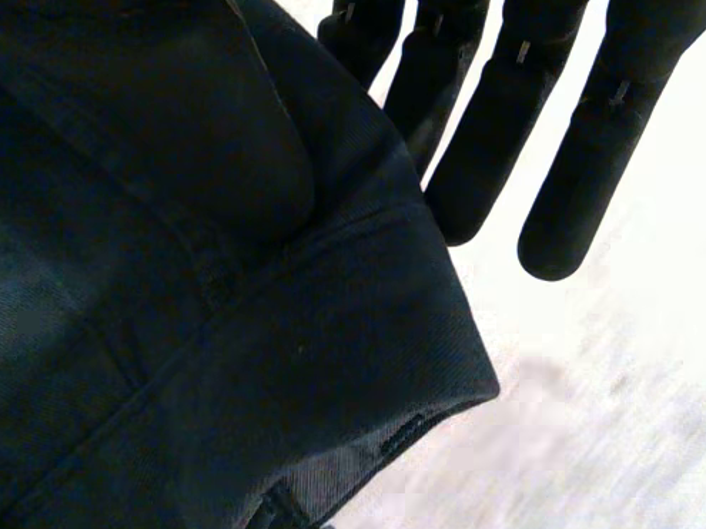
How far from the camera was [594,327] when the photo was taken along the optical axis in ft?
1.514

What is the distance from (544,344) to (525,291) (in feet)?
0.154

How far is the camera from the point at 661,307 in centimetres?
45.3

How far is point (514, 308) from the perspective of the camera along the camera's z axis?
475 mm

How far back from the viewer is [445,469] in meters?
0.481

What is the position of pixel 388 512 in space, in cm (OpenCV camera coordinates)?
(3.2, 21.8, 49.3)

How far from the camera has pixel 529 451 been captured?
1.528 ft

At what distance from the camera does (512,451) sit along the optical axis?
46.9 cm

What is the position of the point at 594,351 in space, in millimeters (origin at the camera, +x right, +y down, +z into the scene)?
(201, 73, 460)

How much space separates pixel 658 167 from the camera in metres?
0.460

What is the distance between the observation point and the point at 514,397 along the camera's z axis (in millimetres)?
470

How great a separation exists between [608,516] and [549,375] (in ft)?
0.403

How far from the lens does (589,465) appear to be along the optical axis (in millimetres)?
456

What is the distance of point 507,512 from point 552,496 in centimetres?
4.0

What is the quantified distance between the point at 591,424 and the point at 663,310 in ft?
0.368

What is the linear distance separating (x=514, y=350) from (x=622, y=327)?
9.1 centimetres

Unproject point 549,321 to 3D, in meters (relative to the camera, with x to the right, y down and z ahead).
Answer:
(0.166, 0.048, 0.468)

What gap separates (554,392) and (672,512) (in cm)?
13.1
